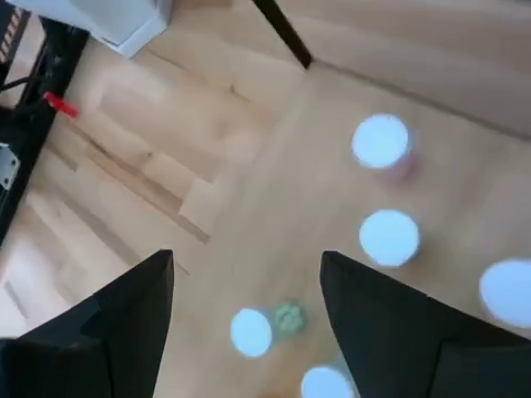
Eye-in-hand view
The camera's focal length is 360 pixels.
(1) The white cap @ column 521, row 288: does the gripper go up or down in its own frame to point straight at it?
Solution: down
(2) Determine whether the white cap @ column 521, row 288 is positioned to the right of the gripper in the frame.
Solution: Yes.
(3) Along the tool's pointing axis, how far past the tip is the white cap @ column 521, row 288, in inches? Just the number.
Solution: 1.0
